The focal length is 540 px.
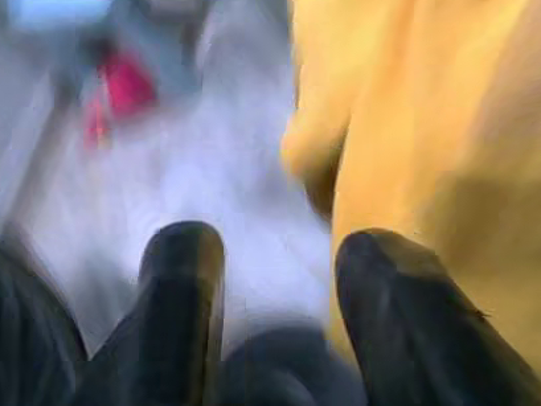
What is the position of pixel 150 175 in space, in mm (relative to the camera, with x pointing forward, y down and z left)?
(1078, -56, 243)

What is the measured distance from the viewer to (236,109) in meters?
1.054

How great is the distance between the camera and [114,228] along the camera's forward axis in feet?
3.487

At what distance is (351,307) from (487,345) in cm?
3.2

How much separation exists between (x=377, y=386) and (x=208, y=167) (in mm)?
965

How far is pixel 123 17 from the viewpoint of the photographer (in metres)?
0.928

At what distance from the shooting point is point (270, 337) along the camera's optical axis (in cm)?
85.5

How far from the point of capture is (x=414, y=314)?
71 mm

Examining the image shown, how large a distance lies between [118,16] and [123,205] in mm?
365

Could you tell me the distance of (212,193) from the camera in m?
1.003

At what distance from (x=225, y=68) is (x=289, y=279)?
0.474 metres

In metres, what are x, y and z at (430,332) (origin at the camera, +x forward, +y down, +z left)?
(0.068, 0.016, -0.020)

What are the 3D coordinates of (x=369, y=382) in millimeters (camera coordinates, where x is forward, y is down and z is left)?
(85, 29, -16)

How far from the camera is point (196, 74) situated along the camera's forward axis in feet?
3.562

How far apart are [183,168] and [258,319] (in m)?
0.344

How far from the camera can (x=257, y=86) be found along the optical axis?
1.057 m

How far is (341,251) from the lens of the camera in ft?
0.340
